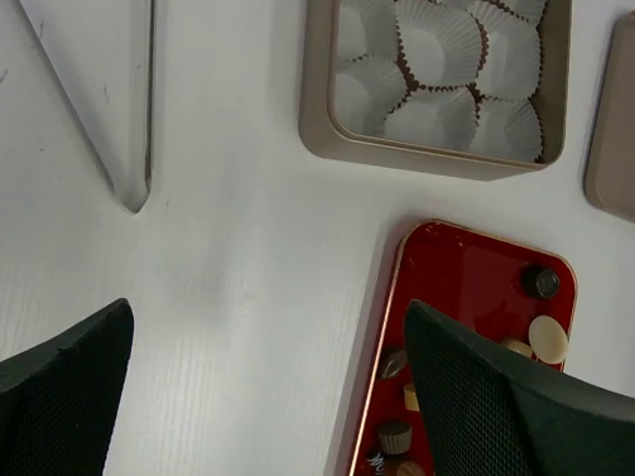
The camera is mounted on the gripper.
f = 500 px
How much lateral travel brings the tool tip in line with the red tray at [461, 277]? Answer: My estimate is 15.1 cm right.
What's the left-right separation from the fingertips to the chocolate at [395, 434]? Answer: Just about 8.9 cm right.
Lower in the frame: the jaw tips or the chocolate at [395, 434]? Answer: In the frame, the chocolate at [395, 434] appears lower than the jaw tips.
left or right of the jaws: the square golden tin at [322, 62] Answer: The square golden tin at [322, 62]? right.
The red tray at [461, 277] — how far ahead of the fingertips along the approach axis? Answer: Close to 15.6 cm.
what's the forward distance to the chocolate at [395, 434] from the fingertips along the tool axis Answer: 4.6 cm forward.
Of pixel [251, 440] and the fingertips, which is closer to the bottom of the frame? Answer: Pixel [251, 440] is nearer the bottom of the frame than the fingertips.
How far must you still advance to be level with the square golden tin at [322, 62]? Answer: The square golden tin at [322, 62]: 22.1 cm.
